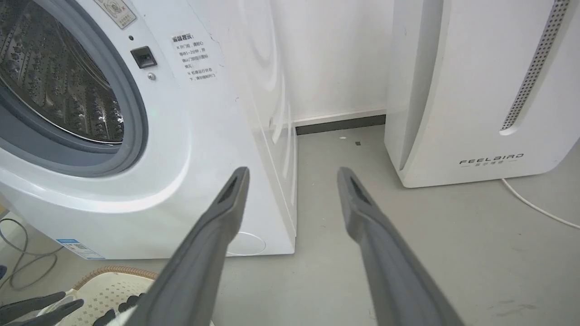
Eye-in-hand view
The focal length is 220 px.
Given the steel drum seen at (59, 81) and the spot at pixel (186, 146), the farther one from the lens is the steel drum seen at (59, 81).
Checking the spot at pixel (254, 26) against the spot at pixel (328, 192), the farther from the camera turns out to be the spot at pixel (328, 192).
Between the spot at pixel (89, 235) and the spot at pixel (518, 24), the one lying at greater depth is the spot at pixel (89, 235).
In this image, the depth of the spot at pixel (386, 29) is roughly 64.0 cm.
